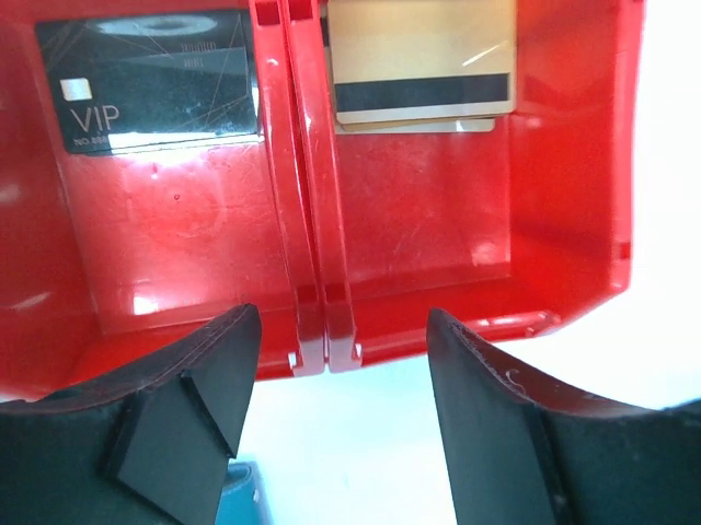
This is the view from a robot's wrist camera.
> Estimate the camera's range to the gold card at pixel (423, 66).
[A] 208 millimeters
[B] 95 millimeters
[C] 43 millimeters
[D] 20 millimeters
A
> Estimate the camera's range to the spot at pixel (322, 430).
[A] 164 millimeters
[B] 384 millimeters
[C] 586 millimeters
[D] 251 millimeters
D
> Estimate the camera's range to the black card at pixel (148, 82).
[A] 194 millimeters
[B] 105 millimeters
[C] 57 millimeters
A
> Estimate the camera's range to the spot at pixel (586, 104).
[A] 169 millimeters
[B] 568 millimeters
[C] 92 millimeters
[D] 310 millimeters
A
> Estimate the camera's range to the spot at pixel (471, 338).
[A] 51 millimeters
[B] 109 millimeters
B
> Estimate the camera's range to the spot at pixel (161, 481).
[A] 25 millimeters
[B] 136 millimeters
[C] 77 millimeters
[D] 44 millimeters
C
